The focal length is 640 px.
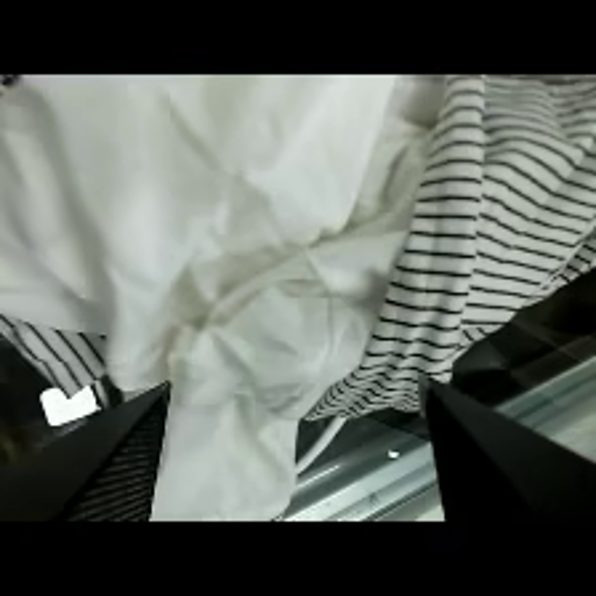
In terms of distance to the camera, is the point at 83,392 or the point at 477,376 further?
the point at 477,376

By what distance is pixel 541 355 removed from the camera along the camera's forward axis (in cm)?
39.8

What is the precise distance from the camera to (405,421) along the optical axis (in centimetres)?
33.4

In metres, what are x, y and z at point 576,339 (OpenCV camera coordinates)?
(0.189, 0.020, 0.407)

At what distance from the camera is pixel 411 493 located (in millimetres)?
360

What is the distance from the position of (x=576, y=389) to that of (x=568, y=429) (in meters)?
0.03

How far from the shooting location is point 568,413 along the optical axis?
43.6 centimetres

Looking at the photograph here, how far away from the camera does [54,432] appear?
23.6cm

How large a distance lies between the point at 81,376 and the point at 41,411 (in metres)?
0.02

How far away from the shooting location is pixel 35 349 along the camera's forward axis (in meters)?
0.22

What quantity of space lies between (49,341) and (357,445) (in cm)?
16.8

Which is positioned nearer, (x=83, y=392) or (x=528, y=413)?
(x=83, y=392)

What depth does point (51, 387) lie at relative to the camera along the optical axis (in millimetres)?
230

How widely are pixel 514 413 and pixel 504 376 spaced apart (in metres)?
0.04

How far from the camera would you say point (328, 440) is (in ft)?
1.02

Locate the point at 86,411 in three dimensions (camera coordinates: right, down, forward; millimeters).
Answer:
(-72, 38, 238)

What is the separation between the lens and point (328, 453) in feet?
1.04

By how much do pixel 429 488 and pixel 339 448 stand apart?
7.9 cm

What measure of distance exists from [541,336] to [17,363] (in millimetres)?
303

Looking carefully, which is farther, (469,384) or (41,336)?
(469,384)

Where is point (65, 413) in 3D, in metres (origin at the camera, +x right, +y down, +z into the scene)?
(-0.079, 0.039, 0.235)
